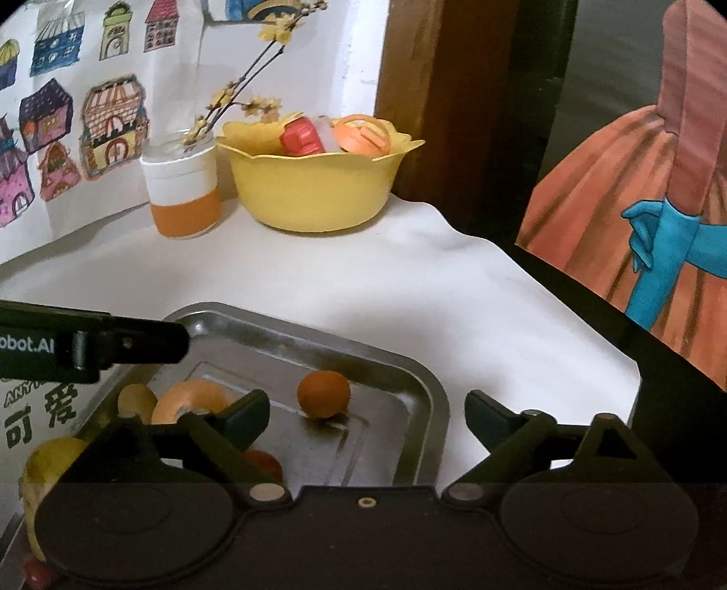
Given the small orange @ (324, 392) and the yellow bowl, return the one closer to the camera.
Answer: small orange
Tell me the width of the small orange @ (324, 392) in the real world. Report lengths in millimeters. Digits only.
Answer: 30
How far are the small orange @ (324, 392) and the yellow bowl @ (321, 191) from each other (millimeters)? Digits only.
Answer: 186
